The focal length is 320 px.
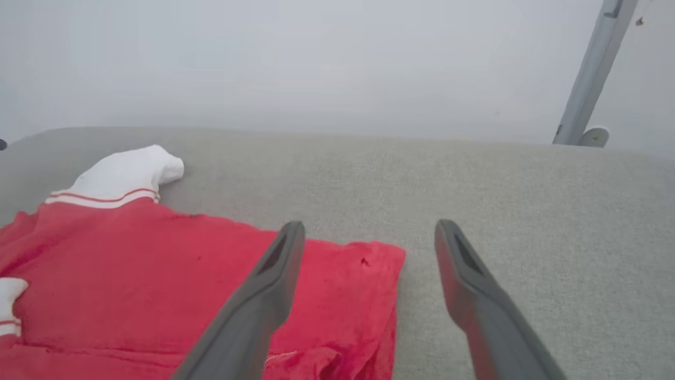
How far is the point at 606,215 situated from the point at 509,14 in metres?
0.305

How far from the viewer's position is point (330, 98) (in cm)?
58.3

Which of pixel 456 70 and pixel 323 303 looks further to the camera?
pixel 456 70

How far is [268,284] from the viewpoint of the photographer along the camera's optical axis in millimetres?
82

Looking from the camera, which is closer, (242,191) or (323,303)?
(323,303)

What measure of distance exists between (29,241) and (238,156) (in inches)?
8.73

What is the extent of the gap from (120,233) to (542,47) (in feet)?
1.916

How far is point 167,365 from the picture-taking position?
0.233 metres

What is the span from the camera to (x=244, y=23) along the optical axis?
0.521 m

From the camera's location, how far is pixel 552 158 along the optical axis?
0.356 meters

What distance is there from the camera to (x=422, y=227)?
0.296 m

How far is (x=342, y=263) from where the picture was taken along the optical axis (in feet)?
0.858

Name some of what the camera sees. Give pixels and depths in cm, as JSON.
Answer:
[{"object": "garment", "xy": [108, 266], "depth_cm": 30.5}, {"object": "grey metal pole", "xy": [603, 38], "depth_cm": 44.2}]

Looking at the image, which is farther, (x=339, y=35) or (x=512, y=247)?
(x=339, y=35)

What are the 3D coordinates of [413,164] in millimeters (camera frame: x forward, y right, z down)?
(369, 90, -30)

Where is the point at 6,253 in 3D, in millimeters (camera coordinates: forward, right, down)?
(326, -323, 61)

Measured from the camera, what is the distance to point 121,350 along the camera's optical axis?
0.825ft

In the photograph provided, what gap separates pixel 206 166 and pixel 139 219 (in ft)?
0.334
